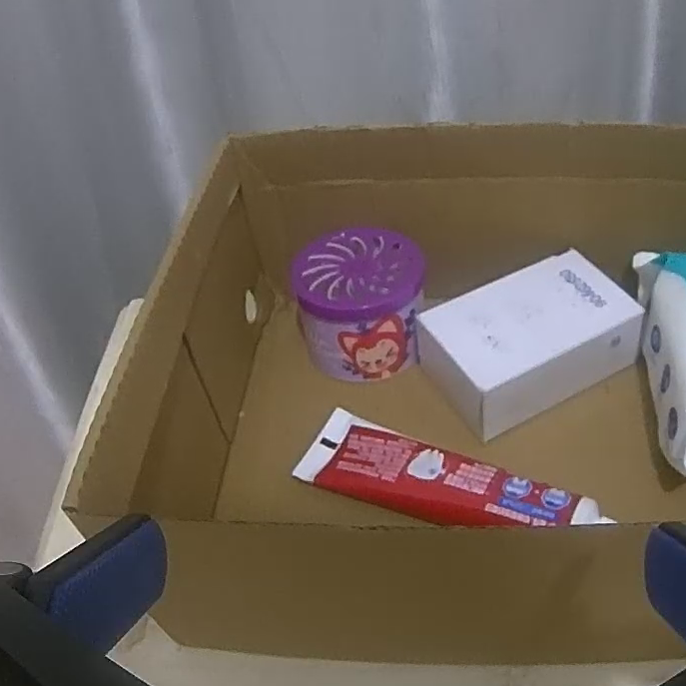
Of the white carton at <511, 347> and the cardboard box at <212, 406>, which is physically wider?

the cardboard box

Is the purple-lidded jar at <355, 281> narrow enough to fit between fingers with a 0.04 m opening? Write 1 for yes and 0 for no.

0

Which way, left or right, should the cardboard box at <212, 406> be dragged across the image to reach the white carton at <511, 347>?

right

